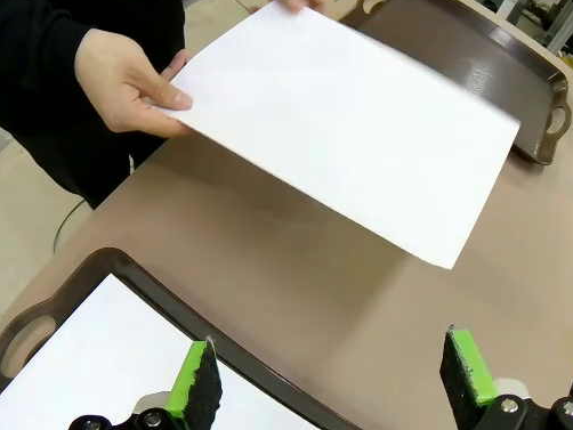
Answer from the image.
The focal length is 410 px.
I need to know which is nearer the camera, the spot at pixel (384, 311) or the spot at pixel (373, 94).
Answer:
spot at pixel (373, 94)
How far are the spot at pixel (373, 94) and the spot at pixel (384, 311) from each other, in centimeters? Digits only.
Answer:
22.6
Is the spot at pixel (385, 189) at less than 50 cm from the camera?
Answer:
Yes.
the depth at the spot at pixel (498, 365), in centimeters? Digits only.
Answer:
41.1
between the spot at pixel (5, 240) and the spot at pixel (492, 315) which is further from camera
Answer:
spot at pixel (5, 240)
